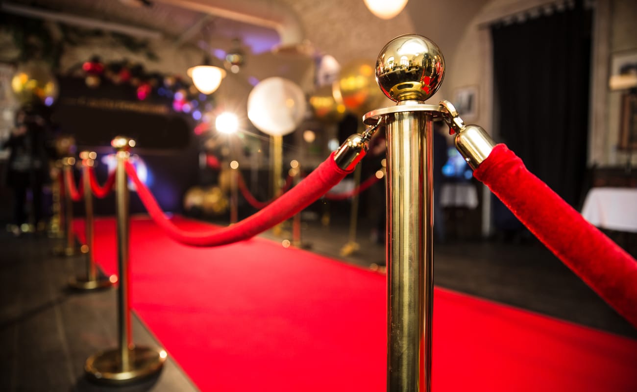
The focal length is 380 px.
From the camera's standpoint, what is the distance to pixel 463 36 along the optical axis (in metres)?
6.57

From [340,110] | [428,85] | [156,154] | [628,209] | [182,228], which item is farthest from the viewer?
[156,154]

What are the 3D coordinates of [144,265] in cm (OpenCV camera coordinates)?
(-162, 64, 355)

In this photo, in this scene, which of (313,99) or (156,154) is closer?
(313,99)

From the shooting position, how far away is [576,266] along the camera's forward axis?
595 mm

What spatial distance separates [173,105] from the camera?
346 inches

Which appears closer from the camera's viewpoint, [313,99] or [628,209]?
[628,209]

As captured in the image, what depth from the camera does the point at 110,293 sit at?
9.32 ft

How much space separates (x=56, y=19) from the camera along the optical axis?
7.28 metres

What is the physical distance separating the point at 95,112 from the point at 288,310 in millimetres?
7602

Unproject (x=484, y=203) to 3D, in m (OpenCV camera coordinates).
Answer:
(2.73, 0.12, 6.27)

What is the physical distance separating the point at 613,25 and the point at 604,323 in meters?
4.82

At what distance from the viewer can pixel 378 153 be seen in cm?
490

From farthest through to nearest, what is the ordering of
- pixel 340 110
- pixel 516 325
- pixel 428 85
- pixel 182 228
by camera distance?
pixel 182 228 > pixel 340 110 > pixel 516 325 > pixel 428 85

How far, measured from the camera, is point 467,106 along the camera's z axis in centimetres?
655

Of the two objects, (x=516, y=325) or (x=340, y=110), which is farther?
(x=340, y=110)

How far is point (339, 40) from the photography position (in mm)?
6457

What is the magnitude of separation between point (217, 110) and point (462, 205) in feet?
19.5

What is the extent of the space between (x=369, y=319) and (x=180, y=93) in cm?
792

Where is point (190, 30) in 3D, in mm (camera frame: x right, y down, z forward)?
(-2757, -3583, 8258)

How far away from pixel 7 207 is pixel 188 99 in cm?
406

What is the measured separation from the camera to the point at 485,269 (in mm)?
3660

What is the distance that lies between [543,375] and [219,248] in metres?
3.43
